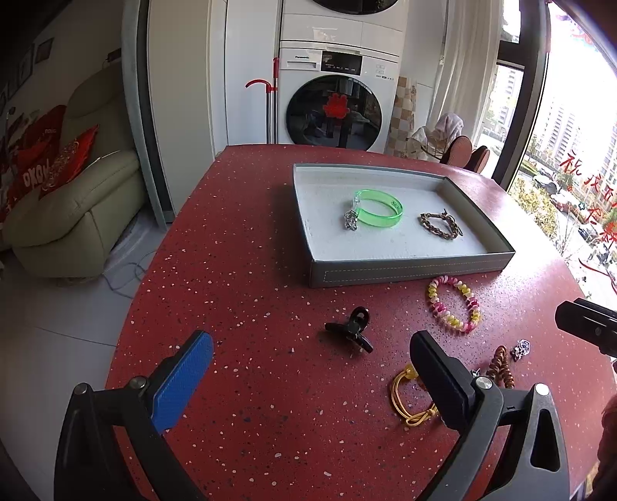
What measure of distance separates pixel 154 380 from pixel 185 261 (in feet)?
0.66

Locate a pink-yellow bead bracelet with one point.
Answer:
[455,305]

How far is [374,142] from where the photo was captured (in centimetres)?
114.6

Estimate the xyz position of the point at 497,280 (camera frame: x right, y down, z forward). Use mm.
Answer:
(251, 23, 249)

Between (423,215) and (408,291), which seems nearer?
(408,291)

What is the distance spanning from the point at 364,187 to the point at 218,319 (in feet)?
0.97

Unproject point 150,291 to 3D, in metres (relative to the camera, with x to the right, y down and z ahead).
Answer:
(-0.168, 0.030, 0.207)

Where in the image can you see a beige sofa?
[77,200]

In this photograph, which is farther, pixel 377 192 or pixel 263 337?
pixel 377 192

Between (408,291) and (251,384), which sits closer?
(251,384)

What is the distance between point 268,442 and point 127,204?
111.0 cm

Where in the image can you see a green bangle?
(380, 208)

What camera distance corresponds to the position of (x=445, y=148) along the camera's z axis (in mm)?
868

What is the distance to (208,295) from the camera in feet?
0.70

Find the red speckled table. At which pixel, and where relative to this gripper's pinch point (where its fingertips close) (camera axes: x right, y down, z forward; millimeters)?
[251,270], offset (-61, -28, 107)

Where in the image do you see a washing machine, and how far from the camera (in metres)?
[336, 100], 0.954 metres

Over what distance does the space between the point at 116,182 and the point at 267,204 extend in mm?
813

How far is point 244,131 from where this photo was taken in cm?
106.4

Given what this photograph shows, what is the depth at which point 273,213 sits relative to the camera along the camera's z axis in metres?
0.31

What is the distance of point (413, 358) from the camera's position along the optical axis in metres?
0.10

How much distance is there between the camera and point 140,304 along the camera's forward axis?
7.64 inches

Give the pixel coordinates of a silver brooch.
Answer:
[521, 349]

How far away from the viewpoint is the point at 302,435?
0.14 meters
